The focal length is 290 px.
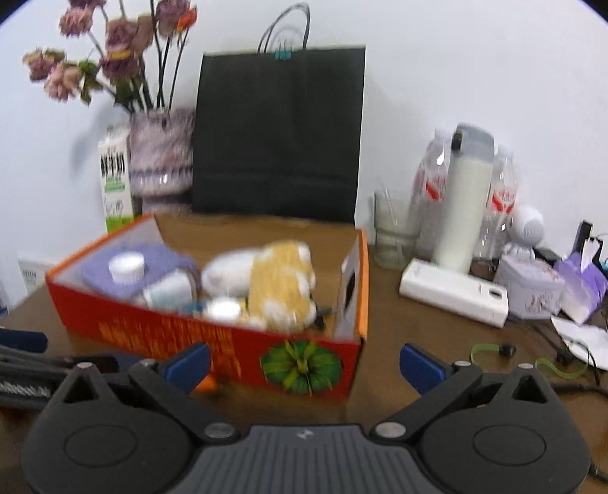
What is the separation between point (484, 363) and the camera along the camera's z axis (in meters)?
0.242

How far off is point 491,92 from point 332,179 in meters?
0.364

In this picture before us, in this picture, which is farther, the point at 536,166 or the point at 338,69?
the point at 536,166

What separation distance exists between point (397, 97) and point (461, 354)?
1.370 feet

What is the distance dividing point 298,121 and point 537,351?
0.437 meters

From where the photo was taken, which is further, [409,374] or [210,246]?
[210,246]

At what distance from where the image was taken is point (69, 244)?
675 mm

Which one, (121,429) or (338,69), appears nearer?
(121,429)

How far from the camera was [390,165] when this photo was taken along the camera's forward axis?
492 mm

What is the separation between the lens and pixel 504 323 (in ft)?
0.999

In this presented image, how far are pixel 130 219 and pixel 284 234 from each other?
32.7 cm

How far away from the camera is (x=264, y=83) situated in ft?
1.243

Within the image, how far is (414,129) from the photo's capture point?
0.460 metres

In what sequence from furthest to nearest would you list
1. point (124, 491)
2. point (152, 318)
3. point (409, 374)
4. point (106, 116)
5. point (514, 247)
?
point (106, 116) > point (514, 247) > point (152, 318) > point (409, 374) > point (124, 491)

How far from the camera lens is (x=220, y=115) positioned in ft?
1.302

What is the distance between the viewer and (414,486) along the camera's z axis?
0.034 m

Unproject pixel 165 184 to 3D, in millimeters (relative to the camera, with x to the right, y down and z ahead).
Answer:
(-227, -108, 434)

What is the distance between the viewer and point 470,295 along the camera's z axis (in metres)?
0.317

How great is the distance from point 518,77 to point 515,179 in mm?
214

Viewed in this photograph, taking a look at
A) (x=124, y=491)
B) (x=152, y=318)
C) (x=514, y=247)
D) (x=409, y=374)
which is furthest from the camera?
(x=514, y=247)

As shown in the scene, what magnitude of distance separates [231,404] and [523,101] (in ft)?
2.175

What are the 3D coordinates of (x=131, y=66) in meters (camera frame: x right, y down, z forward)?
(-0.248, -0.271, 0.309)

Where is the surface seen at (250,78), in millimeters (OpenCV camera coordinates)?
(-79, -253, 378)
